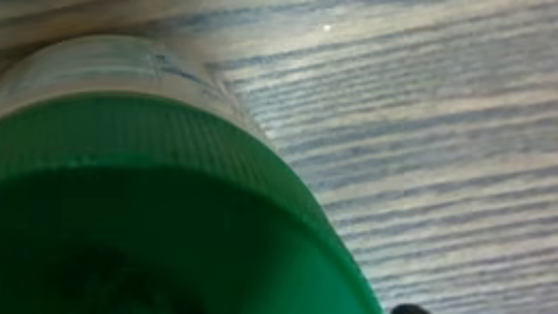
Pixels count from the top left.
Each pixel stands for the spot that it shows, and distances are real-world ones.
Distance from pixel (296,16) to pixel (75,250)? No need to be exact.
about 10 cm
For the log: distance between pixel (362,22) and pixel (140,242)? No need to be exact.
about 10 cm
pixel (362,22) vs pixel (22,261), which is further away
pixel (362,22)
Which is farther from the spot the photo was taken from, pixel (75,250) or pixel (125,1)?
pixel (125,1)
